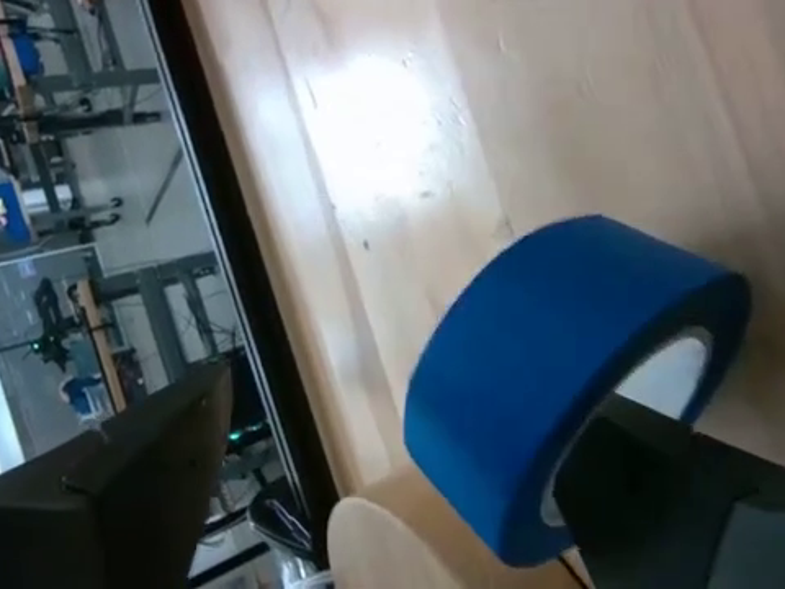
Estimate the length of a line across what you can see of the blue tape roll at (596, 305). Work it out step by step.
Real size ~ 5.3 cm
Opposite edges: (442, 493), (681, 251)
Size in the image = sqrt((681 - 442)**2 + (493 - 251)**2) = 340 px
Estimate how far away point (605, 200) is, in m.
0.115
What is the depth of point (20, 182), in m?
3.164
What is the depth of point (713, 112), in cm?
9.2
